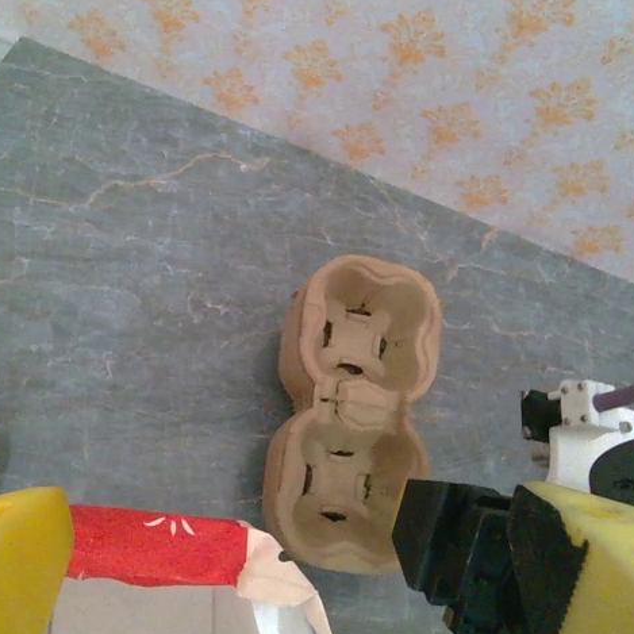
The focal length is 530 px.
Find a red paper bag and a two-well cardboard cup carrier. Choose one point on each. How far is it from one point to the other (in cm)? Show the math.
Red paper bag: pixel (149, 546), depth: about 17.9 cm
Two-well cardboard cup carrier: pixel (346, 422), depth: about 36.4 cm
Gap in the image plane: about 9.0 cm
Depth gap = 36.4 - 17.9 = 18.5 cm
Total distance = sqrt(gap in the image plane^2 + depth gap^2) = sqrt(9.0^2 + 18.5^2) = 20.6 cm
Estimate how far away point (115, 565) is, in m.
0.171
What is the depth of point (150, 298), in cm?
47.0
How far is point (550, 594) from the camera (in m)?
0.079
